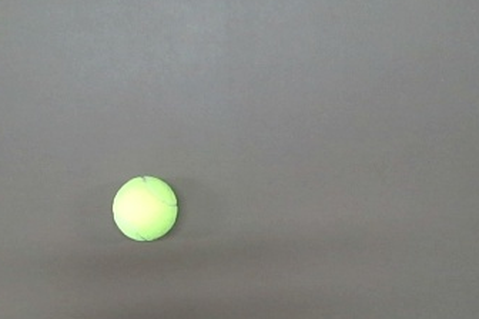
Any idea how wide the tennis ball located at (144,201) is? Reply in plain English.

That'd be about 6 centimetres.

